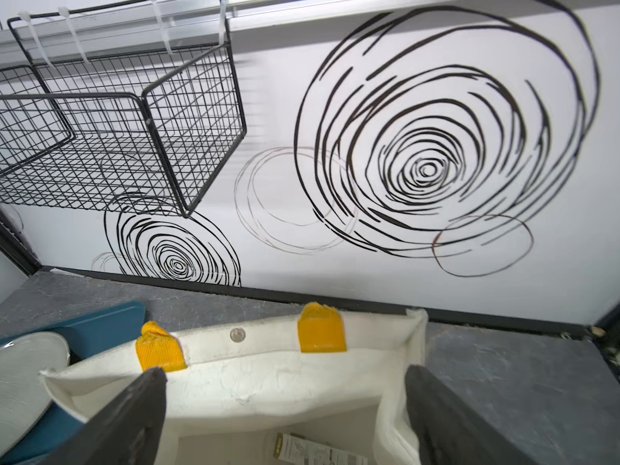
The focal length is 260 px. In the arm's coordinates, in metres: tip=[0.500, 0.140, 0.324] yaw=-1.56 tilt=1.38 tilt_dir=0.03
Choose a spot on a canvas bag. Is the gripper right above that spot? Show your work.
Canvas bag: pixel (365, 334)
Where the gripper would land: below the picture
Offset right in the picture: about 0.054 m
Offset up in the picture: about 0.075 m
Picture right, in the arm's axes = (cos(yaw), sin(yaw)) = (cos(-1.56), sin(-1.56)) = (0.011, -1.000)
Picture up, in the arm's axes = (-sin(yaw), cos(yaw)) = (1.000, 0.011)
Move = offset right * picture right + offset up * picture up = 0.054 * (0.011, -1.000) + 0.075 * (1.000, 0.011) = (0.076, -0.053) m
New position = tip + move = (0.500, 0.140) + (0.076, -0.053) = (0.576, 0.087) m
Distance to move = sqrt(0.076^2 + (-0.053)^2) = 0.093 m
Lined up (within 0.02 m)? 0.093 >= 0.02, so no
